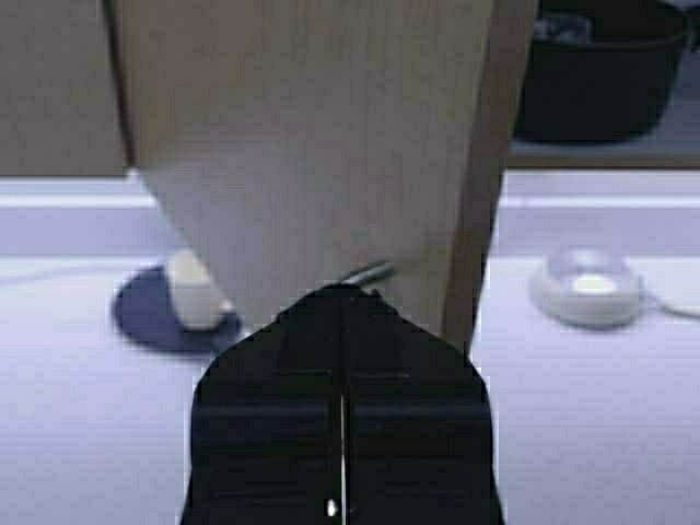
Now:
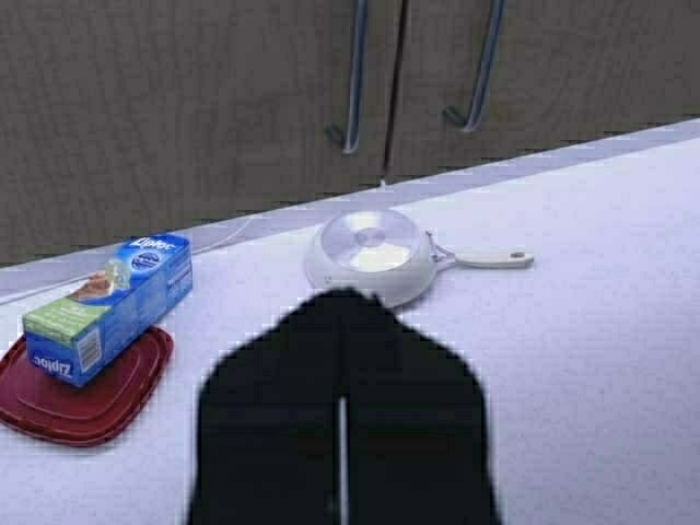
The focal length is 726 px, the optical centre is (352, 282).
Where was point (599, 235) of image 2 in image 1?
out of view
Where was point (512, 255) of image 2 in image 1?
out of view
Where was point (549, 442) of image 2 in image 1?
out of view
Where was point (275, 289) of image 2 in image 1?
[512, 302]
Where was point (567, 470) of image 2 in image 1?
out of view
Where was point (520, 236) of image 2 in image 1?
out of view
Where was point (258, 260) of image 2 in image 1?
[503, 280]
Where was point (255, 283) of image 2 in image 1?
[497, 295]
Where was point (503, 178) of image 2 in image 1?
out of view
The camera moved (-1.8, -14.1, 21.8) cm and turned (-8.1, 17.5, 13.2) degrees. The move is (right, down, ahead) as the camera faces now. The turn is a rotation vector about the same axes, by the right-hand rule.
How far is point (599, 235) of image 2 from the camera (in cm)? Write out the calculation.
Same point in image 1: out of view, so can't triangulate
Estimated depth ≈ 90.4 cm
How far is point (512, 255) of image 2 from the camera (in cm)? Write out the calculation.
Same point in image 1: out of view, so can't triangulate
Estimated depth ≈ 86.1 cm
